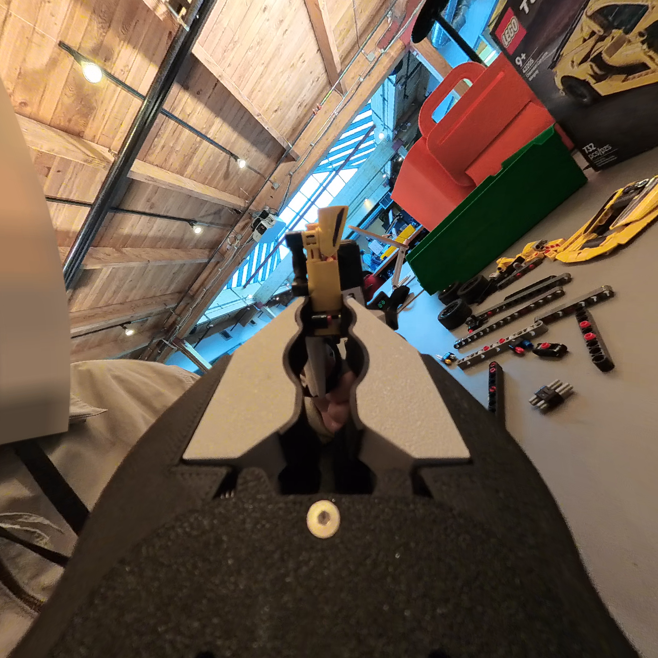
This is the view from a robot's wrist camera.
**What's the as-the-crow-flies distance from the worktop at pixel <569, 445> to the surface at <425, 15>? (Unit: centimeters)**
About 322.9 cm

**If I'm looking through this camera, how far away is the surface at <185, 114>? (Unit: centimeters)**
About 300.4 cm

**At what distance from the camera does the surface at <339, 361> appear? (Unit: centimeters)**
About 24.3 cm

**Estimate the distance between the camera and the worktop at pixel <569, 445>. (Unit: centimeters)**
About 15.1 cm

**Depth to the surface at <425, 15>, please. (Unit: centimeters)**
About 212.8 cm

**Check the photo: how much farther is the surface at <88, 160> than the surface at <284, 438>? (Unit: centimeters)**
About 225.9 cm

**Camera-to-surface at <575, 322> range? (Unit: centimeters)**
About 21.9 cm

